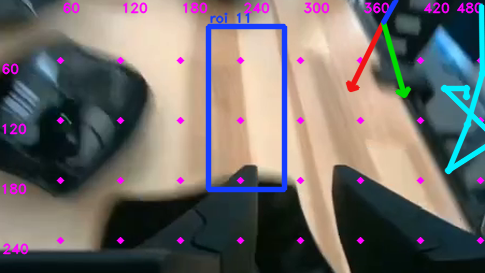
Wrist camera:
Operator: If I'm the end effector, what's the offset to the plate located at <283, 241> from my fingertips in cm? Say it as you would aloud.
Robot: Left: zero centimetres, down: six centimetres and forward: five centimetres
